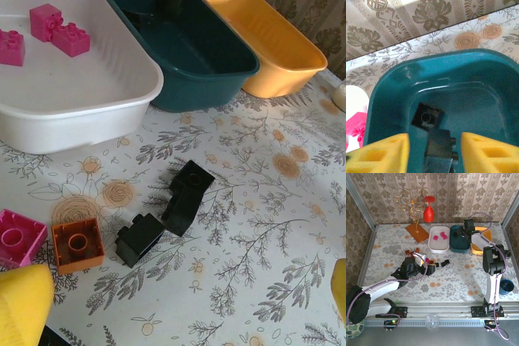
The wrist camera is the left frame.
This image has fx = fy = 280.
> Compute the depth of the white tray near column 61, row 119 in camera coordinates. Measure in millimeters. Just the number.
219
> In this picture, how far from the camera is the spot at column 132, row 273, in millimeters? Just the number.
224
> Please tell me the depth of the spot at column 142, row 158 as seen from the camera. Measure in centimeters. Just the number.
29
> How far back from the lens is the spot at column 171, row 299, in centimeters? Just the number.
22
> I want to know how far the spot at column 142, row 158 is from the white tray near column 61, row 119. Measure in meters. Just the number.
0.10
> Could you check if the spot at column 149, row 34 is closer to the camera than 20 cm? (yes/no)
no
